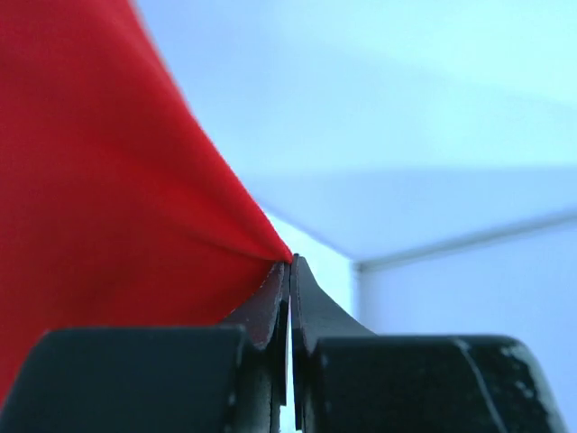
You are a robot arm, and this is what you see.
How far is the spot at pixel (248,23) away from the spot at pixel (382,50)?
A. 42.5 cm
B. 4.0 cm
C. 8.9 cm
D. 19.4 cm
D.
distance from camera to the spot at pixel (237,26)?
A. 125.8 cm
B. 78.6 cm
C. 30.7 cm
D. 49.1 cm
D.
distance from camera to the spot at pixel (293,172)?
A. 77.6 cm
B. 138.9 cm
A.
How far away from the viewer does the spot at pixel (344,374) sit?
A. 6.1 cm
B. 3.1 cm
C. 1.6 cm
B.
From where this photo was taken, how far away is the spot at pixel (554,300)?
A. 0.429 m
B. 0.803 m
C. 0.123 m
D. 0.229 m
B.
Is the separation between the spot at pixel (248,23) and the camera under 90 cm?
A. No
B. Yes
B.
